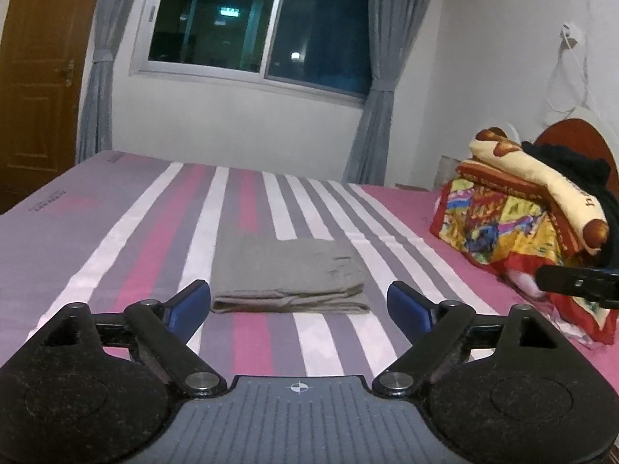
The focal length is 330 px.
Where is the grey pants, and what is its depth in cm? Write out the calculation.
Pixel: (289, 275)
Edge pixels: (211, 273), (368, 274)
Size in the image = √((368 - 211)² + (274 - 273)²) = 157 px
Actual size ≈ 29.3 cm
Depth = focal length × actual size / size in the image = 330 × 29.3 / 157 = 61.6 cm
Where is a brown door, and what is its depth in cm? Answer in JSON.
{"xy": [40, 69], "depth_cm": 155.5}
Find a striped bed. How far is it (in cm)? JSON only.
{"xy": [78, 236], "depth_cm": 60.2}
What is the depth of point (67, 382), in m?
0.049
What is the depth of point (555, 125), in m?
1.060
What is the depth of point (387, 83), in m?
2.040
